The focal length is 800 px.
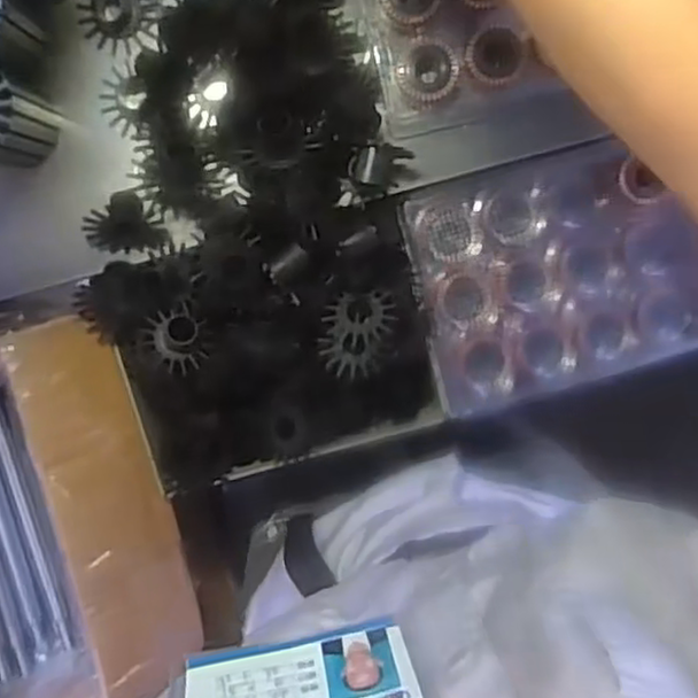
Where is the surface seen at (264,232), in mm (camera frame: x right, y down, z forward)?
(-51, -70, 478)

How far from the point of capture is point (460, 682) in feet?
1.045

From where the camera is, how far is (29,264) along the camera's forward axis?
51.4cm

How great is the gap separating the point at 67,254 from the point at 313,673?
12.66 inches

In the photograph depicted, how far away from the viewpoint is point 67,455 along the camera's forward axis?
0.529 metres

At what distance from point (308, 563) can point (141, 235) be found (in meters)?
0.230

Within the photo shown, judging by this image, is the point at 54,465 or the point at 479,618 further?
the point at 54,465

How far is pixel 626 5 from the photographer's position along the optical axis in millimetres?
271

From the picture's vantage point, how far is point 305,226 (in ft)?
1.569

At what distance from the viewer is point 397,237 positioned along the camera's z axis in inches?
20.98

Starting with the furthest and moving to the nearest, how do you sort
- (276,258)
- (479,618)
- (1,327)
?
(1,327) > (276,258) > (479,618)

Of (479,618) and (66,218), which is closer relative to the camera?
(479,618)

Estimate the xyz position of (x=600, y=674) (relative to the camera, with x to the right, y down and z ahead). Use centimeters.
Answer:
(8.5, 11.0, 27.1)

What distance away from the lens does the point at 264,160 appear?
476 millimetres

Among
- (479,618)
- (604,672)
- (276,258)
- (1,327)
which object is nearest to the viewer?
(604,672)

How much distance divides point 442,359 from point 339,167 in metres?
0.160

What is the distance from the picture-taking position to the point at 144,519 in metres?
0.572

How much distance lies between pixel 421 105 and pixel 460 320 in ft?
0.489

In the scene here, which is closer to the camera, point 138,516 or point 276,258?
point 276,258

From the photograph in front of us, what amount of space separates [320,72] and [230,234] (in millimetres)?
109

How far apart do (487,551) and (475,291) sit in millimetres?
195

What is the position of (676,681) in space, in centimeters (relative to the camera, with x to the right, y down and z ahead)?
(10.8, 10.9, 26.4)

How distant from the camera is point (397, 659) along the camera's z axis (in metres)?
0.315
